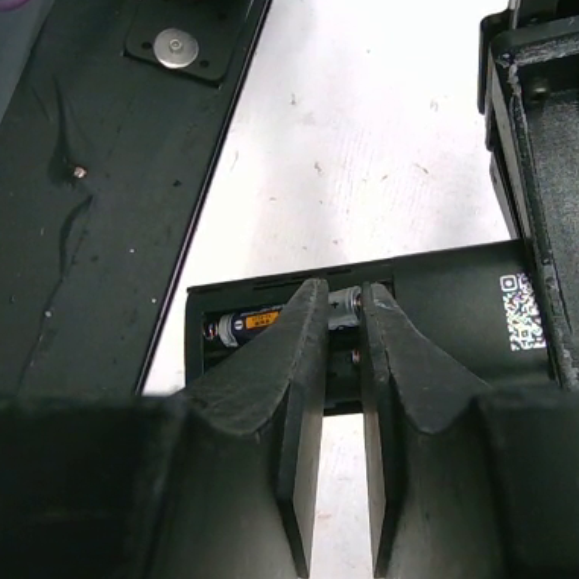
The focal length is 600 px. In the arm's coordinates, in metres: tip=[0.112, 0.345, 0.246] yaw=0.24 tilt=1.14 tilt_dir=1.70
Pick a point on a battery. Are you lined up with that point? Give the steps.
Battery: pixel (237, 329)
Spot straight below the gripper: (341, 300)
Gap right in the image ≈ -0.024 m
Gap up in the image ≈ -0.006 m
Image right, in the arm's axes = (cos(yaw), sin(yaw)) = (cos(0.24), sin(0.24)) = (0.971, 0.238)
Image up, in the arm's axes = (-sin(yaw), cos(yaw)) = (-0.238, 0.971)
Move = gap right × image right + gap up × image up = -0.024 × (0.971, 0.238) + (-0.006) × (-0.238, 0.971) = (-0.022, -0.012) m
Goal = tip + move = (0.112, 0.345) + (-0.022, -0.012) = (0.090, 0.333) m
Length of the move = √((-0.022)² + (-0.012)²) = 0.025 m
Lined up (within 0.02 m)? 0.025 ≥ 0.02, so no
